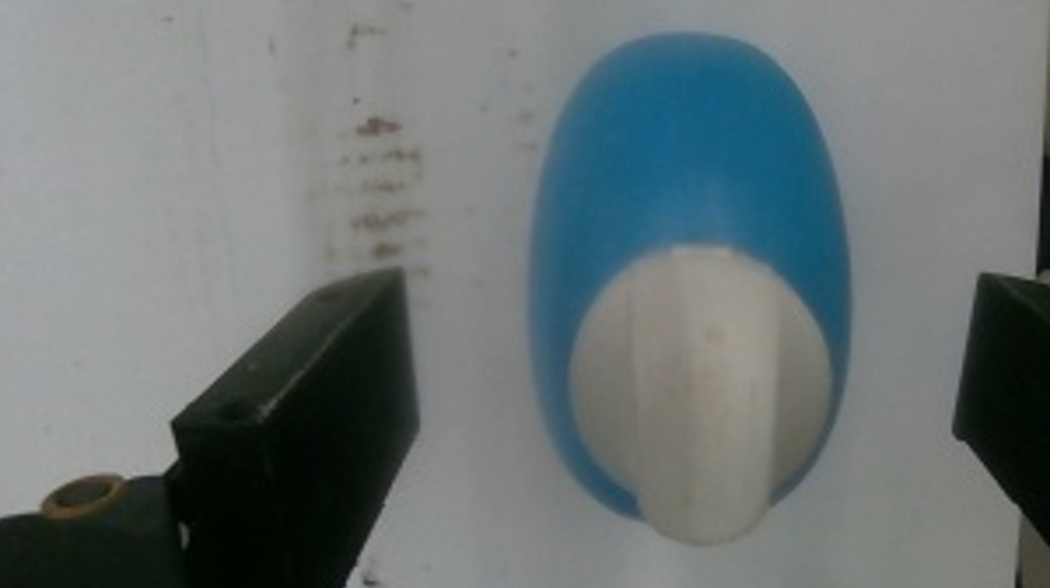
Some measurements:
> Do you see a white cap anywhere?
yes
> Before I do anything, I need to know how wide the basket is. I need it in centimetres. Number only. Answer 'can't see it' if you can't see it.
can't see it
